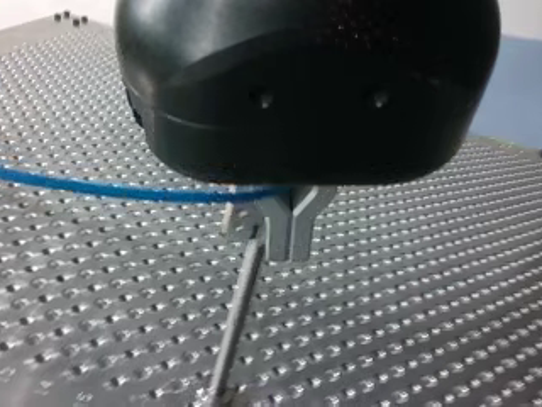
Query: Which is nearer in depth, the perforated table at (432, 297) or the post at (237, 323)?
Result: post
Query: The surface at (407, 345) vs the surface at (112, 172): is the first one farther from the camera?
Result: no
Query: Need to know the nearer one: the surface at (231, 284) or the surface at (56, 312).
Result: surface at (56, 312)
